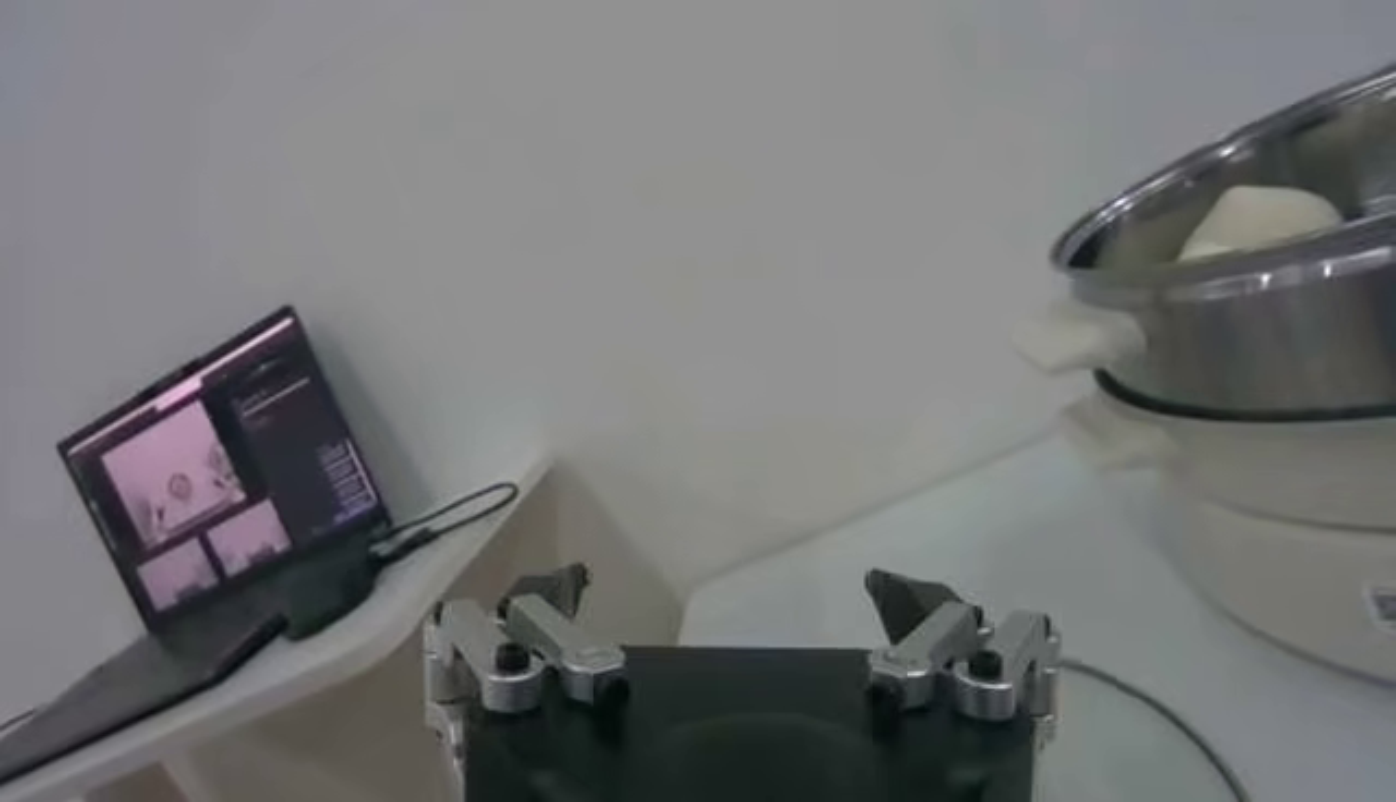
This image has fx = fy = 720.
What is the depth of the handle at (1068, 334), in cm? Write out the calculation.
Real span ≈ 5.9 cm
Endpoints: (1015, 342), (1136, 326)
Span in pixels = √((1136 − 1015)² + (342 − 326)²) = 122 px
Distance from the camera = focal length × real span ÷ span in pixels = 720 × 5.9 ÷ 122 = 34.8 cm
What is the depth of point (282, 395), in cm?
75.4
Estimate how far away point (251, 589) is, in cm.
75.8
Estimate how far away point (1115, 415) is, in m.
0.384
